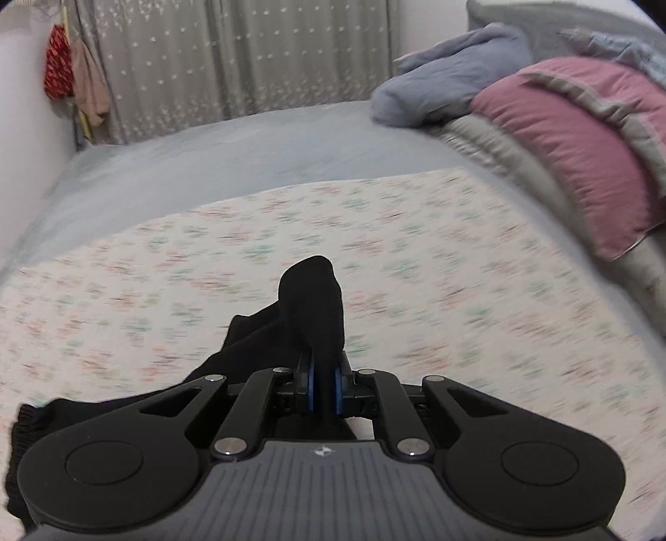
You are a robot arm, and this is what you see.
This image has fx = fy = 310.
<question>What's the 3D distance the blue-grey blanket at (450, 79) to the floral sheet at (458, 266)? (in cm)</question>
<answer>72.4 cm</answer>
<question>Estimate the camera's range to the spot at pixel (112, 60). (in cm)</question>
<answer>132.9 cm</answer>
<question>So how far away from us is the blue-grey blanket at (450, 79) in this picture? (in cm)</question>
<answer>74.1 cm</answer>
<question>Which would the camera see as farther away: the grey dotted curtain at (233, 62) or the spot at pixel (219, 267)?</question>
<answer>The grey dotted curtain at (233, 62)</answer>
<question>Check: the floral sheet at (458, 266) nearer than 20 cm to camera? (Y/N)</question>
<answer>N</answer>
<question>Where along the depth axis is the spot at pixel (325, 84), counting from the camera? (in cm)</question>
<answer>188.6 cm</answer>
